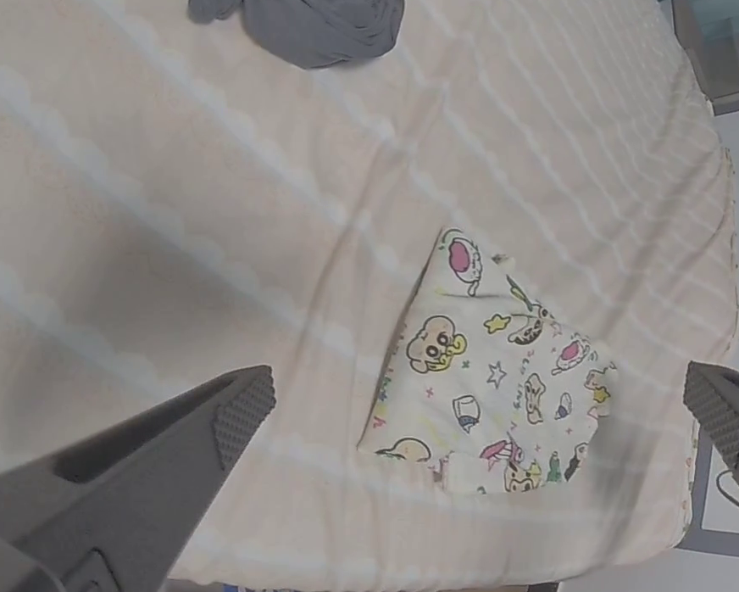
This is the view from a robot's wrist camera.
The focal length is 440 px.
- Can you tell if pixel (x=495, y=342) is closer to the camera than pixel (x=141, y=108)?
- No
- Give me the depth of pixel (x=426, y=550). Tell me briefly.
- Around 390 millimeters.
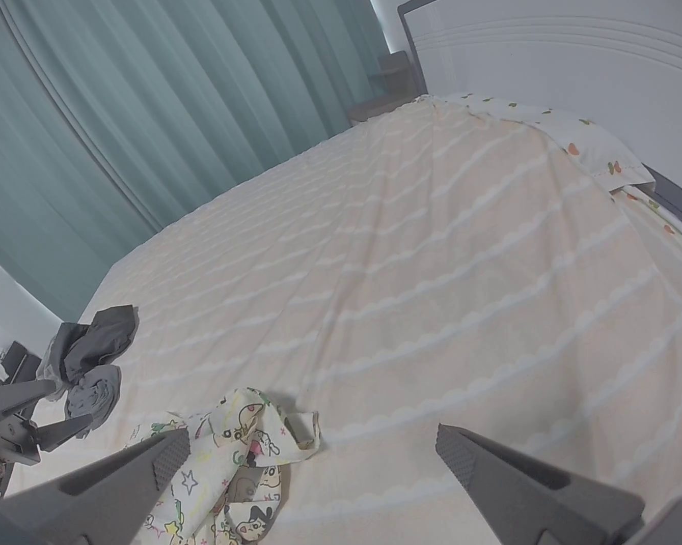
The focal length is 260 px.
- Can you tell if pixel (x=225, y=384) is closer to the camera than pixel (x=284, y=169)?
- Yes
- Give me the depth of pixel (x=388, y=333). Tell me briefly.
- Around 336 millimeters.
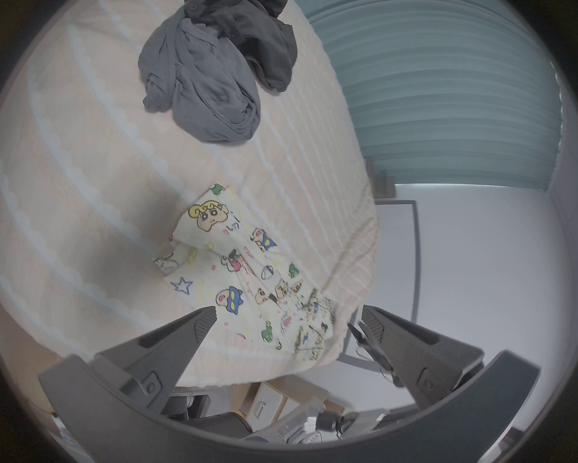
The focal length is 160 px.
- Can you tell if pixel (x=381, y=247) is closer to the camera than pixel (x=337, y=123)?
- No
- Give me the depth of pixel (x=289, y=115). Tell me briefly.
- Around 339 millimeters.
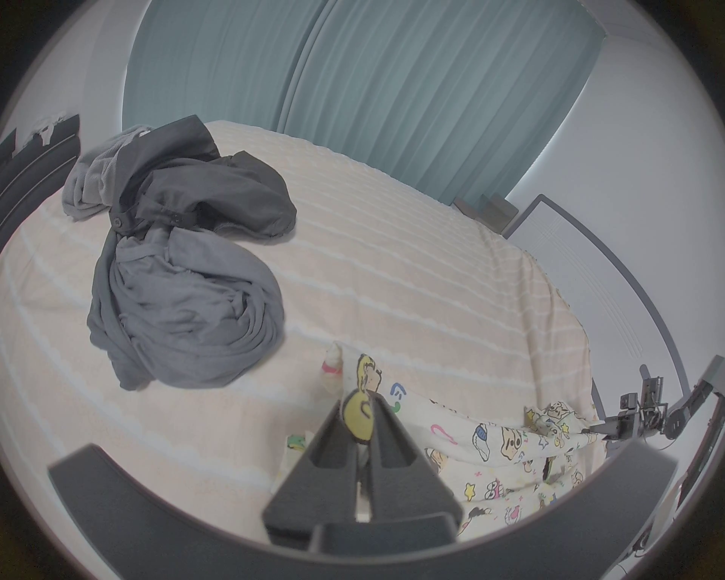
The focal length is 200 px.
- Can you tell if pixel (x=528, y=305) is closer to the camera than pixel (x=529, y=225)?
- Yes
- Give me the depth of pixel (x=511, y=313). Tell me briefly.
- Around 479 millimeters.
